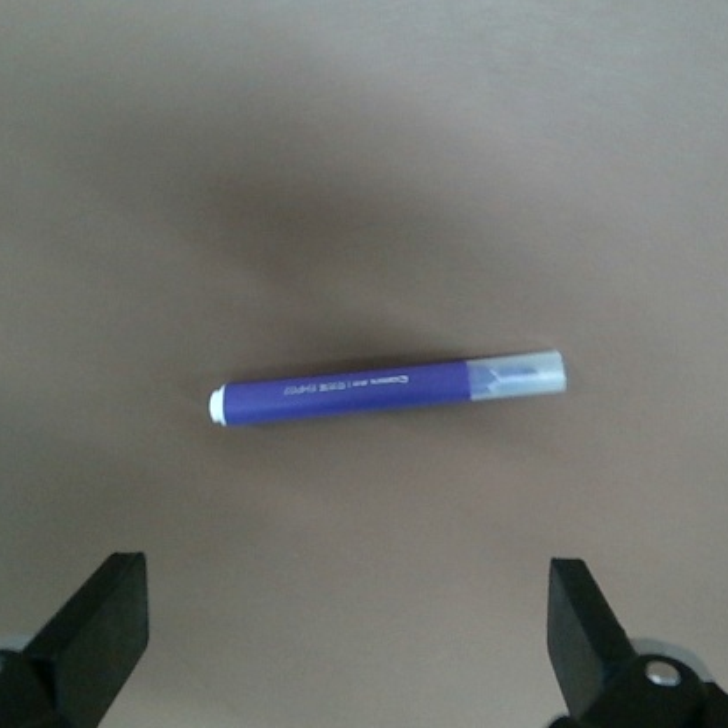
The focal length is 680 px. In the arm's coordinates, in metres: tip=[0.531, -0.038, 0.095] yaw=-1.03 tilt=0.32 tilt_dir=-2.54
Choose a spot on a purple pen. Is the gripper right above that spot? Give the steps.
Purple pen: at (386, 388)
Where the gripper would land: (358, 383)
Offset right in the picture ≈ 0.010 m
Offset up in the picture ≈ -0.003 m
Picture right, in the arm's axes = (cos(yaw), sin(yaw)) = (cos(-1.03), sin(-1.03)) = (0.515, -0.857)
Picture up, in the arm's axes = (-sin(yaw), cos(yaw)) = (0.857, 0.515)
Move = offset right * picture right + offset up * picture up = 0.010 * (0.515, -0.857) + (-0.003) * (0.857, 0.515) = (0.003, -0.010) m
Goal = tip + move = (0.531, -0.038) + (0.003, -0.010) = (0.534, -0.048) m
Distance to move = sqrt(0.003^2 + (-0.010)^2) = 0.010 m
Lined up (within 0.02 m)? 0.010 < 0.02, so yes
